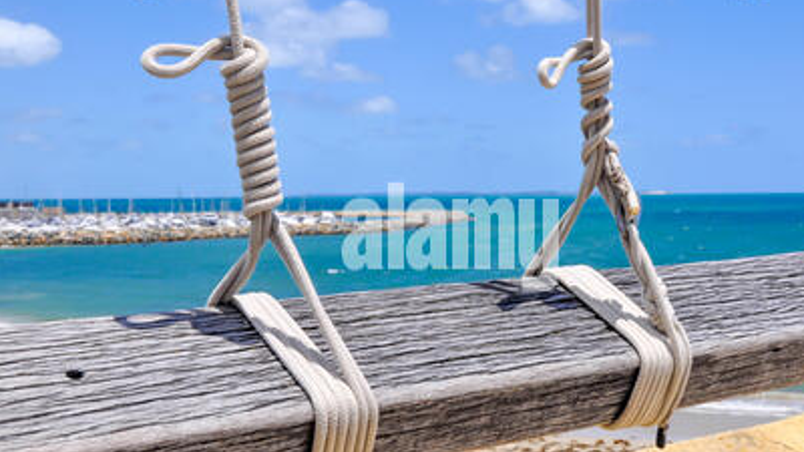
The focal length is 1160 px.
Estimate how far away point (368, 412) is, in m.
0.892
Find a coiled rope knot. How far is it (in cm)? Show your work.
Position in the image: (628, 211)
Edges: (571, 47), (660, 444)
Span in the image = √((660 − 571)² + (444 − 47)²) = 407 px
True span ≈ 33.9 cm
Depth = focal length × true span ÷ span in the image = 1160 × 33.9 ÷ 407 = 96.6 cm
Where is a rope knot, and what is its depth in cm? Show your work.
Position in the image: (242, 111)
Edges: (204, 45), (282, 201)
Span in the image = √((282 − 204)² + (201 − 45)²) = 174 px
True span ≈ 14.0 cm
Depth = focal length × true span ÷ span in the image = 1160 × 14.0 ÷ 174 = 93.3 cm
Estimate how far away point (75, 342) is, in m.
0.896
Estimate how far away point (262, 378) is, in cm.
89.6
